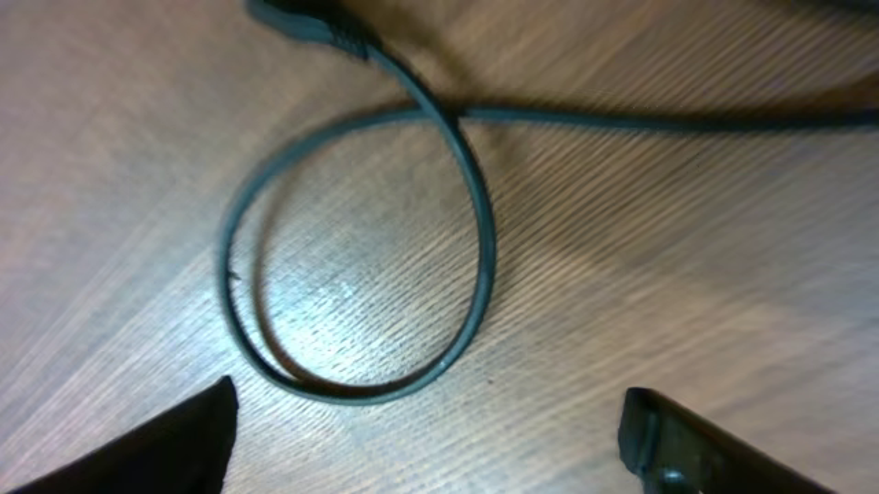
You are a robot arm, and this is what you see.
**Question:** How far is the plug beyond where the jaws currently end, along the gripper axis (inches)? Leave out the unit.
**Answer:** 3.1

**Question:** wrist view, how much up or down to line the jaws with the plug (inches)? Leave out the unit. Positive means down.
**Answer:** -3.0

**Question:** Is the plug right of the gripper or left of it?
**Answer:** left

